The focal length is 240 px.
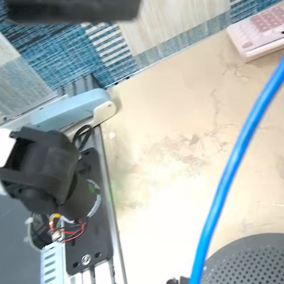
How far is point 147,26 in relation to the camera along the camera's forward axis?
561mm

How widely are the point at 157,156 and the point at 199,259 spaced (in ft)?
1.13

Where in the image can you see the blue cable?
[247, 127]

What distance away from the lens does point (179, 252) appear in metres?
0.31

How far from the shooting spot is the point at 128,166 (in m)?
0.42

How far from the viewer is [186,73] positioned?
490 mm

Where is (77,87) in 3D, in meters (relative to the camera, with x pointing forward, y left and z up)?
(0.609, 0.147, 0.119)

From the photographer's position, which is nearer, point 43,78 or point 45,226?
point 45,226

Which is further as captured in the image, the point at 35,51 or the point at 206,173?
the point at 35,51

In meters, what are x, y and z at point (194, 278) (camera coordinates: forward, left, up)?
(0.063, -0.015, -0.036)

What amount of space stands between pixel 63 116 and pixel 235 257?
37.8 cm

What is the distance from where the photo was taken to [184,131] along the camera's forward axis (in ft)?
1.35

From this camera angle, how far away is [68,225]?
391 mm

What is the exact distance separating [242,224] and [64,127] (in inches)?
14.26

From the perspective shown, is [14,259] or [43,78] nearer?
[14,259]

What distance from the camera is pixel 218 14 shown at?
1.860 ft

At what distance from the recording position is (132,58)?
2.001 ft

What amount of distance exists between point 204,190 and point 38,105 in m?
0.47
